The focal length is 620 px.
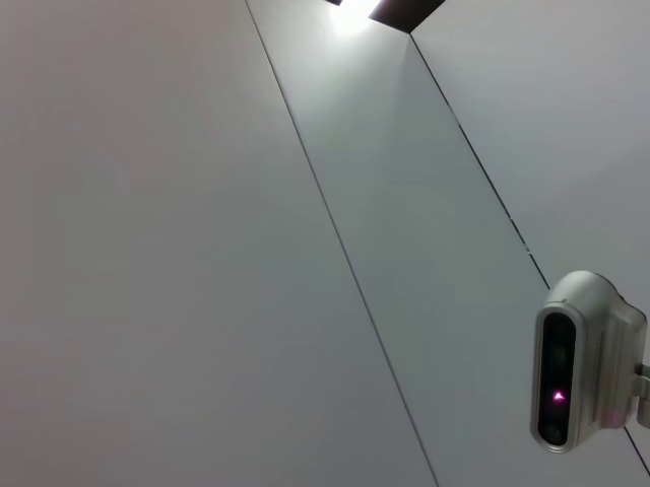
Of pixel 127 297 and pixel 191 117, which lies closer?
pixel 127 297

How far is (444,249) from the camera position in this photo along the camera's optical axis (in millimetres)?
780

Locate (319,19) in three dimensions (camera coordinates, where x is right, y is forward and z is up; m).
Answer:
(0.002, 0.896, 0.327)

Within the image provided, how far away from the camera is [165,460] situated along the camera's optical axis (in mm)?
453

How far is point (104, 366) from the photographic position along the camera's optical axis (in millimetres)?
463

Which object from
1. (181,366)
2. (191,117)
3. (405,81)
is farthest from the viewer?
(405,81)

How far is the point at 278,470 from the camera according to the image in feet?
1.643

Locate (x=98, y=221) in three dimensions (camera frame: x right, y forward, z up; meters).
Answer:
(-0.185, 0.523, 0.021)

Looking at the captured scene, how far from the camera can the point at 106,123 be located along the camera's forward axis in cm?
58.3

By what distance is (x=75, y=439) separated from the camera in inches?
16.76

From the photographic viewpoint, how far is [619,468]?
73.9 centimetres

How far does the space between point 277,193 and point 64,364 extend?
11.63 inches

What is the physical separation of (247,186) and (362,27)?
1.439ft

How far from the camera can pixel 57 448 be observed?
416 mm

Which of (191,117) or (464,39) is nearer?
(191,117)

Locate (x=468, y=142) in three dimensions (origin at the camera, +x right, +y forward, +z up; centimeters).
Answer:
(22.9, 94.8, 15.8)

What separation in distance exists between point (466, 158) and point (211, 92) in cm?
41.3

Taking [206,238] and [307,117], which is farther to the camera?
[307,117]

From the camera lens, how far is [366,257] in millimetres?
693

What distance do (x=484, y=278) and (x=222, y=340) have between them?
1.296 ft

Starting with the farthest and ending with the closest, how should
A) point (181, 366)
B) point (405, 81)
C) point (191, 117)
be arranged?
point (405, 81) > point (191, 117) > point (181, 366)

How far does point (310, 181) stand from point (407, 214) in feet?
0.474

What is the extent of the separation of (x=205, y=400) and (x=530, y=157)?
57.8 cm
